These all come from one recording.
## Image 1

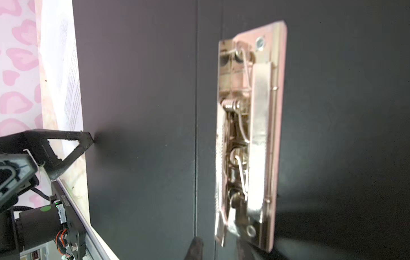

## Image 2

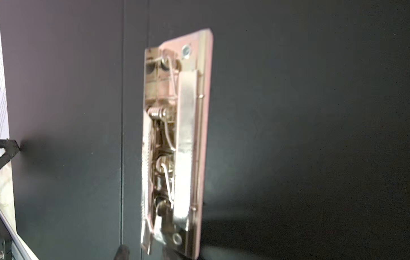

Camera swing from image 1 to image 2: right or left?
right
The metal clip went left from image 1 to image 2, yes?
yes
